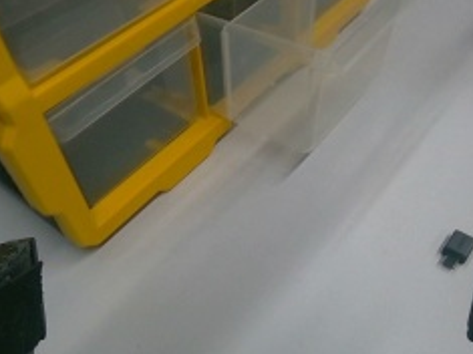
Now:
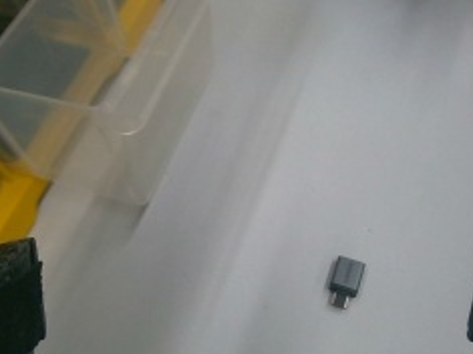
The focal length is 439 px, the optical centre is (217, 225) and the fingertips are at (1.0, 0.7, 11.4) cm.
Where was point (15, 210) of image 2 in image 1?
[200, 140]
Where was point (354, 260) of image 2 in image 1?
[468, 235]
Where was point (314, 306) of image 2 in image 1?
[426, 262]
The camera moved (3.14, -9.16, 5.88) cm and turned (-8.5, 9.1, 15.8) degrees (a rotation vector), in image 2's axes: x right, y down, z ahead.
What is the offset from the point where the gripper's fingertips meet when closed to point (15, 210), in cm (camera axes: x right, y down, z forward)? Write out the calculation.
Same point in image 1: (200, 140)
Lens distortion: small
With the camera's turn undone = (200, 140) rotated by (8.5, -9.1, -15.8) degrees = (94, 86)
Shift in y = 86 − 210 = -124 px
Pixels from centre = 86 − 225 = -139 px
Depth = (focal length × move down − pixels from centre × move ahead) ÷ shift = (439 × (-9.16) − (-139) × 5.88) ÷ (-124) = (-4021.24 − (-817.32)) ÷ (-124) = -3203.92 ÷ (-124) = 25.8 cm
Right of the camera = (x − centre x) × depth ÷ focal length = (15 − 217) × 25.8 ÷ 439 = -11.9 cm
Down from the camera = (y − centre y) × depth ÷ focal length = (210 − 225) × 25.8 ÷ 439 = -0.9 cm
Offset = (right, down, depth) − fingertips = (-11.9, -0.9, 25.8) − (1.0, 0.7, 11.4) = (-12.9, -1.6, 14.4) cm
Between the fingers? no
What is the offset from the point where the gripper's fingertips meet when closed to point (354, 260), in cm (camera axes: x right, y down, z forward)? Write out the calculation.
Same point in image 1: (468, 235)
Lens distortion: small
With the camera's turn undone = (468, 235) rotated by (8.5, -9.1, -15.8) degrees = (372, 116)
Shift in y = 116 − 260 = -144 px
Pixels from centre = 116 − 225 = -109 px
Depth = (focal length × move down − pixels from centre × move ahead) ÷ shift = (439 × (-9.16) − (-109) × 5.88) ÷ (-144) = (-4021.24 − (-640.92)) ÷ (-144) = -3380.32 ÷ (-144) = 23.5 cm
Right of the camera = (x − centre x) × depth ÷ focal length = (354 − 217) × 23.5 ÷ 439 = 7.3 cm
Down from the camera = (y − centre y) × depth ÷ focal length = (260 − 225) × 23.5 ÷ 439 = 1.9 cm
Offset = (right, down, depth) − fingertips = (7.3, 1.9, 23.5) − (1.0, 0.7, 11.4) = (6.3, 1.2, 12.1) cm
Between the fingers? no
